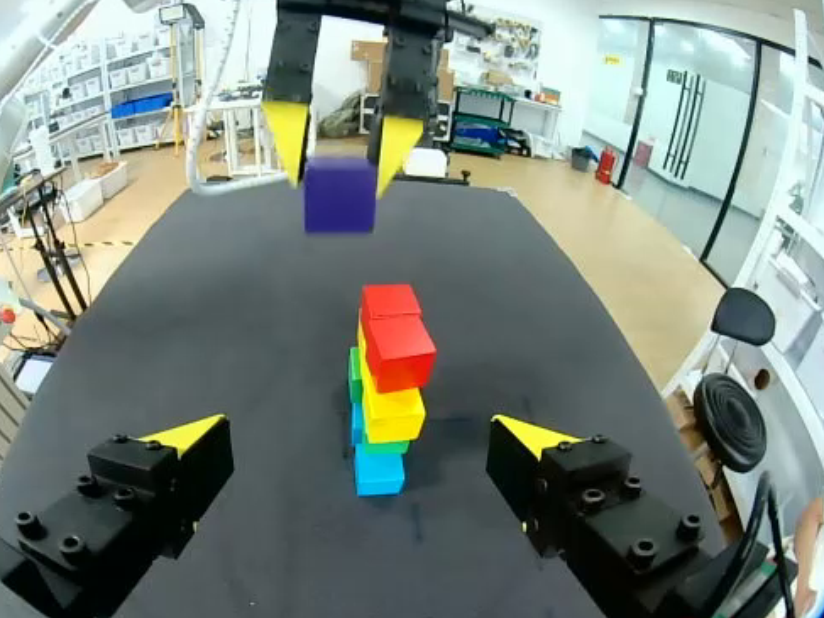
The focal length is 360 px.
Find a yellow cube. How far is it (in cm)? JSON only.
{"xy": [393, 413], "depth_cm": 19.2}
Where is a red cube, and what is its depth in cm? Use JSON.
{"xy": [401, 351], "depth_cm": 18.7}
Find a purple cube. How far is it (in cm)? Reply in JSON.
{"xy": [340, 185], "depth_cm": 14.6}
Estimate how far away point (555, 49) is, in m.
3.37
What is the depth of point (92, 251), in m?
1.80
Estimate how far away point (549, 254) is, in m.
0.51
